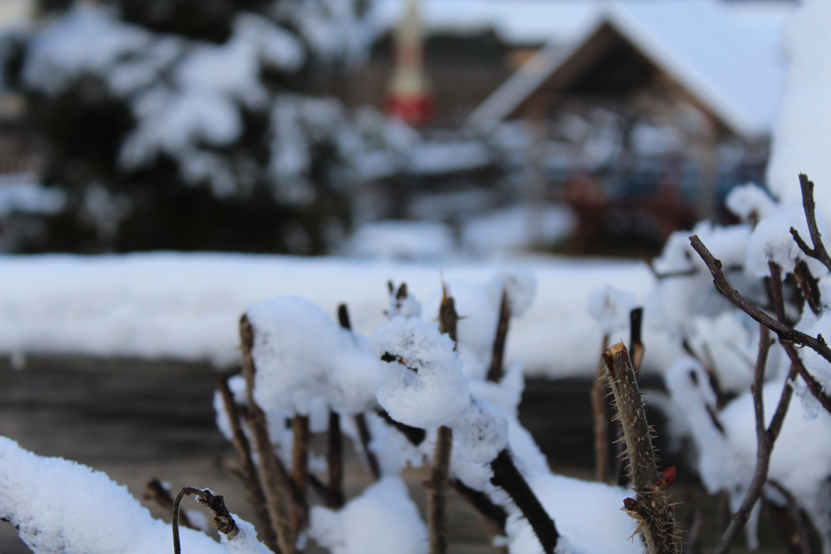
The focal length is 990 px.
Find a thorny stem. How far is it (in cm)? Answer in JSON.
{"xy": [601, 424], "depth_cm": 60.9}
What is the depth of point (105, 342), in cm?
78.0
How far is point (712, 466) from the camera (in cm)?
62.5
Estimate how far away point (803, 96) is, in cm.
62.9
